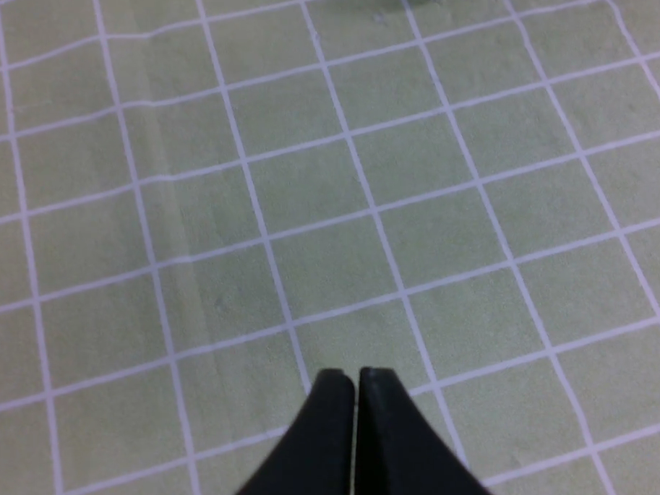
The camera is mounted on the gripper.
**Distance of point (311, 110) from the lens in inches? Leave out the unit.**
11.6

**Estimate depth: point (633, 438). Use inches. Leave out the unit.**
9.5

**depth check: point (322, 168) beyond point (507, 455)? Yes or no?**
yes

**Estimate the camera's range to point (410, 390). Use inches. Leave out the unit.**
9.8

